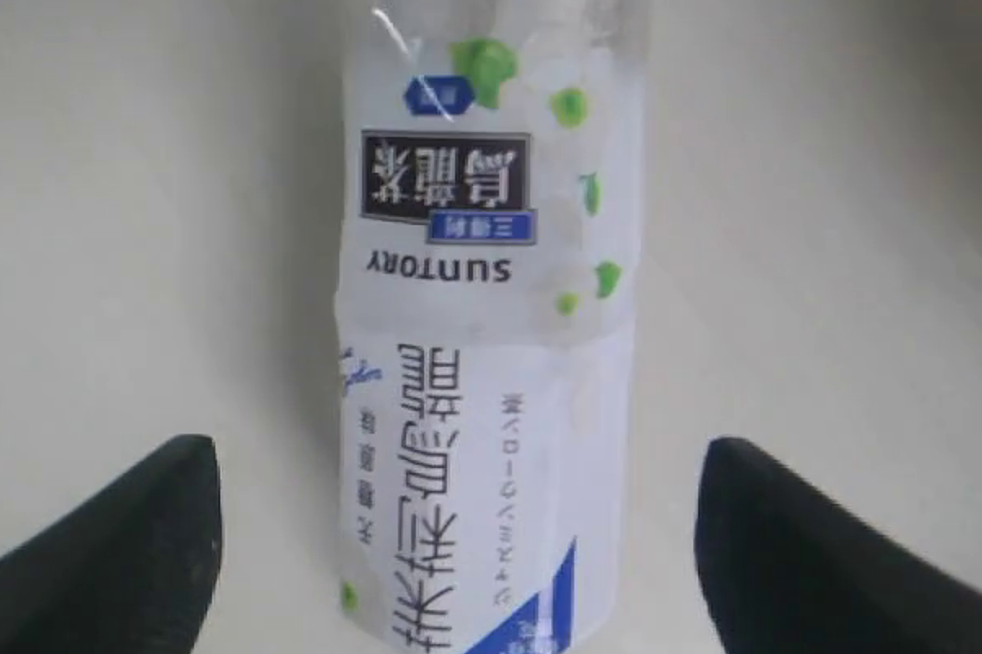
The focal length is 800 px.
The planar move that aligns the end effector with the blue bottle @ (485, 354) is 0.6 cm to the right and 0.8 cm up.
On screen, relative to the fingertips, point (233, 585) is lower.
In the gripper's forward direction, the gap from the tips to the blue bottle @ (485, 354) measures 2.6 cm.
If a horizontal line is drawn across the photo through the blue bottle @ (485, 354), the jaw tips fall below it.
